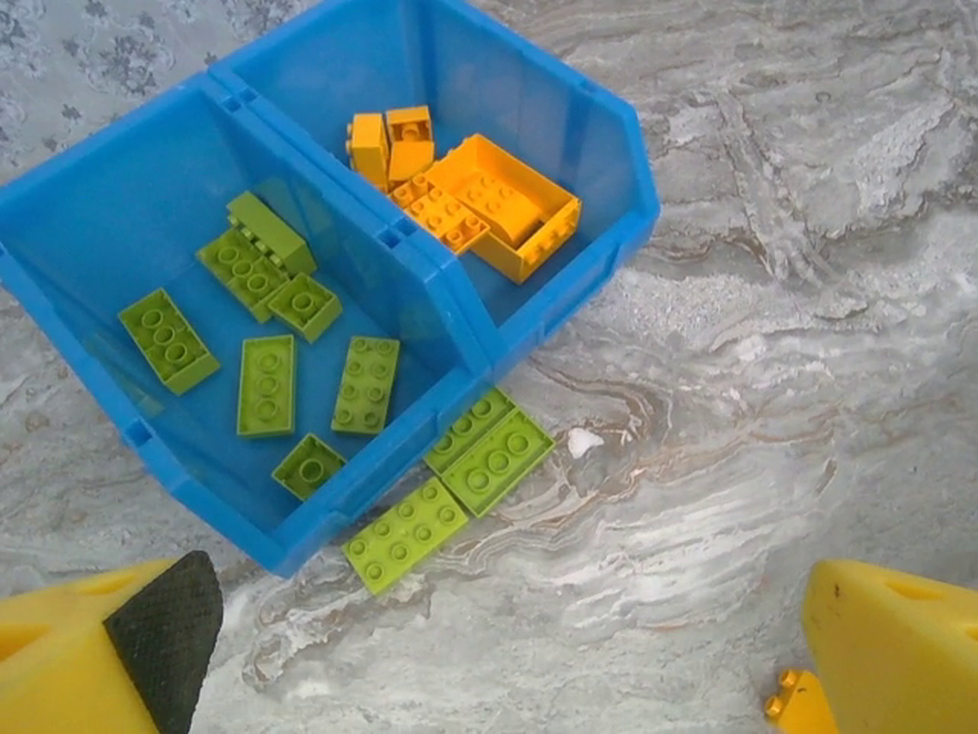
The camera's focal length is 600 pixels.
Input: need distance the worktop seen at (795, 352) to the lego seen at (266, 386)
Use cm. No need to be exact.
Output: 34 centimeters
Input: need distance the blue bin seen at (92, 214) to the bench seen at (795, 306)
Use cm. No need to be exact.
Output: 45 centimeters
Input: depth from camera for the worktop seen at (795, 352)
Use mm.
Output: 396 millimeters
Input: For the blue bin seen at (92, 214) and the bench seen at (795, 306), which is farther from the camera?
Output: the bench
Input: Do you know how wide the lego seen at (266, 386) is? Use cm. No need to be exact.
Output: 4 centimeters
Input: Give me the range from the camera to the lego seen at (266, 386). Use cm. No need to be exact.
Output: 37 centimeters
